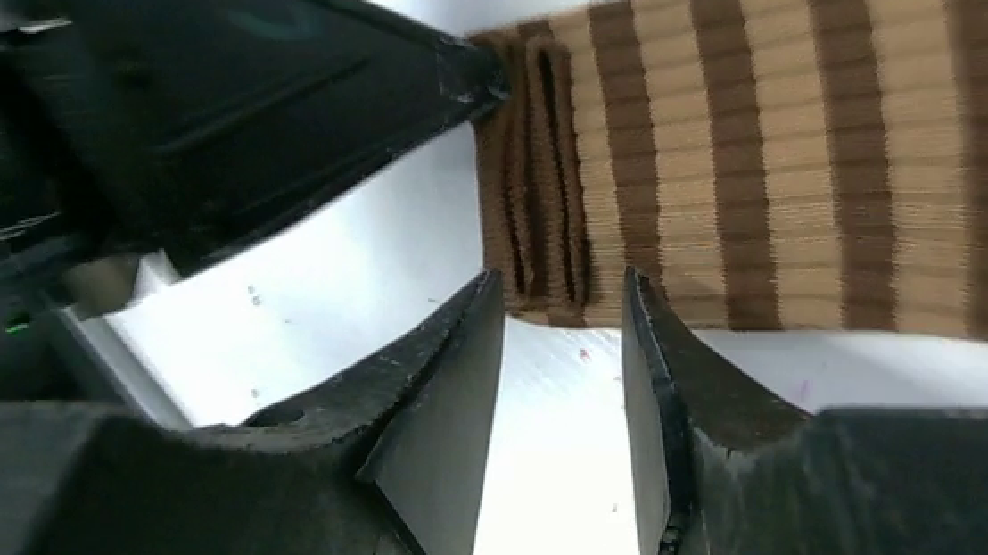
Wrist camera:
Is the brown-and-tan striped fabric sock to the gripper's left or to its right? Tell me briefly.
Right, as far as I can tell.

Still short of the brown-and-tan striped fabric sock after the jaws advance 1 inch straight ahead?
nope

